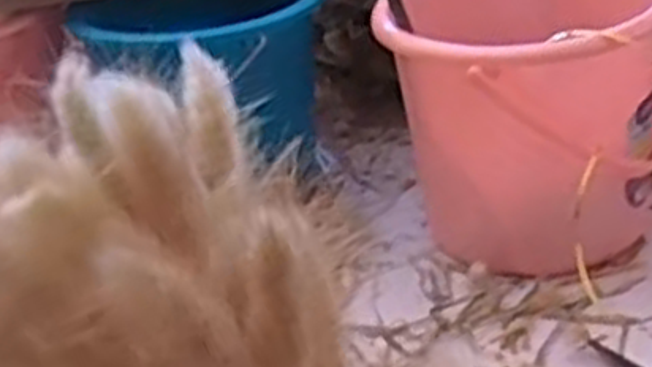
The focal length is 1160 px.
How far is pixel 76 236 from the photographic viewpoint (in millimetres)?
267

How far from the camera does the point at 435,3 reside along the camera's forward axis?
0.90 metres

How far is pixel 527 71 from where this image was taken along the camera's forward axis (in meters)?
0.74

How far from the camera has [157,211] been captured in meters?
0.28

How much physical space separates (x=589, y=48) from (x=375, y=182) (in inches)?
11.89

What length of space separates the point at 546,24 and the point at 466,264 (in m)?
0.19

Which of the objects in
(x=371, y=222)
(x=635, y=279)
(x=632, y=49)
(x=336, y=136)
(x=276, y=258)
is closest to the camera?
(x=276, y=258)

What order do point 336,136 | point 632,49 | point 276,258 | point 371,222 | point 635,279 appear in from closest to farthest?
1. point 276,258
2. point 632,49
3. point 635,279
4. point 371,222
5. point 336,136

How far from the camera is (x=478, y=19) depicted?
89.7 cm

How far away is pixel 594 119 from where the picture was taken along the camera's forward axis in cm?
76.2

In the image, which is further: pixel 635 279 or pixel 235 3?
pixel 235 3

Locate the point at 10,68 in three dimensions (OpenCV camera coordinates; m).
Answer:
(-0.241, -0.088, 0.891)

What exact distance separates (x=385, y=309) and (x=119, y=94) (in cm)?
58.6

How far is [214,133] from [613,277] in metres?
0.57

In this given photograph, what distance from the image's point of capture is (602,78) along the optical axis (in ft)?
2.45

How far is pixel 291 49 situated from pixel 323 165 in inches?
6.58

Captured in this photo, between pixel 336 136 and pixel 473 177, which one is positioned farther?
pixel 336 136

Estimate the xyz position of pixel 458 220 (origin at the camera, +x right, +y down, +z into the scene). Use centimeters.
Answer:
(9.6, 2.7, 84.4)

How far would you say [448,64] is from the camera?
756 mm

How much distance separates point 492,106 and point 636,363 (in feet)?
0.61

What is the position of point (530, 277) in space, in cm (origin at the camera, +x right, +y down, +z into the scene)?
(14.8, 6.8, 83.9)

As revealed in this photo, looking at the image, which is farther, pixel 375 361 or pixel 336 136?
pixel 336 136

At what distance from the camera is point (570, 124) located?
76.3 centimetres
